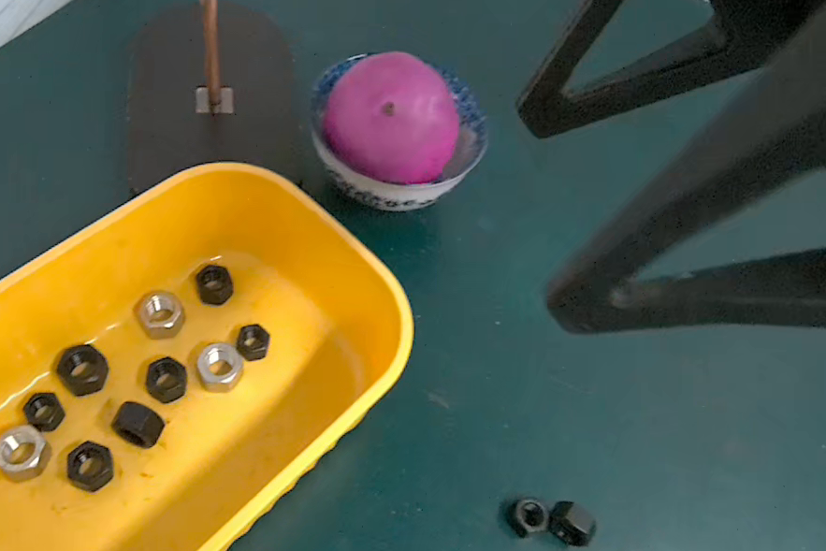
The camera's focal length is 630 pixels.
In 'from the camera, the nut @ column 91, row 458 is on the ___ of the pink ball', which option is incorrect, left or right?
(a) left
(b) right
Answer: b
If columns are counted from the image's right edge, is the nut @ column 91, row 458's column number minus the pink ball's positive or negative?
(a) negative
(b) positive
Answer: b
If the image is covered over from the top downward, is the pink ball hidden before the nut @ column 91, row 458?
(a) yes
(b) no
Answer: a
